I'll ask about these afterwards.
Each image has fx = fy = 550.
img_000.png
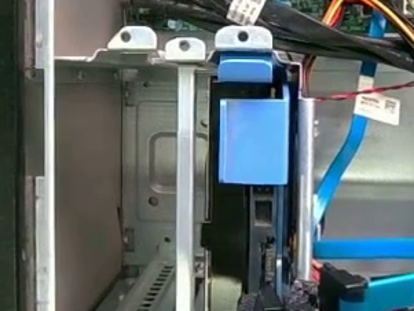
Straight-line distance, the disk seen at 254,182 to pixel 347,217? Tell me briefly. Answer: About 17.2 cm.
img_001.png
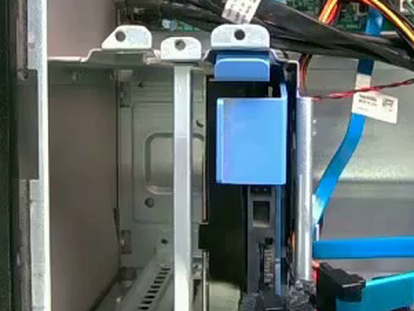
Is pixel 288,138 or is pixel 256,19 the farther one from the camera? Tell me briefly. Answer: Pixel 256,19 is the more distant one.
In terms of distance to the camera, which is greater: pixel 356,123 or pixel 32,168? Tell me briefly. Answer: Probably pixel 356,123.
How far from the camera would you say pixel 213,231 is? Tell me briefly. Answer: About 17.3 cm from the camera.
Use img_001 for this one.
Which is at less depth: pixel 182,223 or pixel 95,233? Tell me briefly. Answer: Pixel 182,223 is closer to the camera.
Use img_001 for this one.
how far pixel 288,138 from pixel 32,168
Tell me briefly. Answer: Around 7.8 cm.
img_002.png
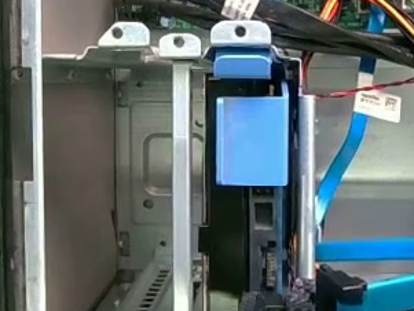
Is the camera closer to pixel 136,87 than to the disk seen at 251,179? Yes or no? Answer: No
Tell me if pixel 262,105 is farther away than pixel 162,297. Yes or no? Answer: No
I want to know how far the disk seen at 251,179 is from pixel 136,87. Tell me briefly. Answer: Close to 17.0 cm.
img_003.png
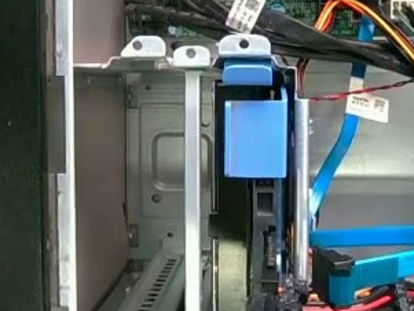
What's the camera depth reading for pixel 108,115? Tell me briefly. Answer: The camera is 30.4 cm from pixel 108,115.
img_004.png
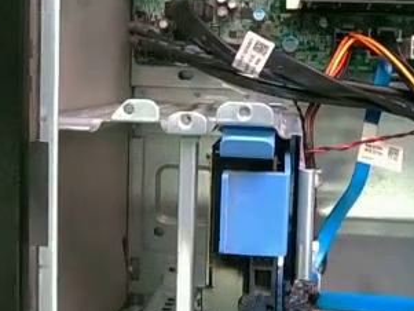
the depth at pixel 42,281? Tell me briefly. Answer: 17.3 cm.
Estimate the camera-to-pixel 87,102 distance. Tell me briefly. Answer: I'd estimate 24.5 cm.
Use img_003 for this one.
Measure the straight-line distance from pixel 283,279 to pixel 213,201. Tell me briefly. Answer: approx 3.8 cm
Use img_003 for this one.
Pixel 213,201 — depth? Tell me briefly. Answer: Looks like 19.3 cm.
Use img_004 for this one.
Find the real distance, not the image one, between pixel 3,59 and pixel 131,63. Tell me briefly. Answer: About 15.7 cm apart.
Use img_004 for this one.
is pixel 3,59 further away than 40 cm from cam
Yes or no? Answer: No
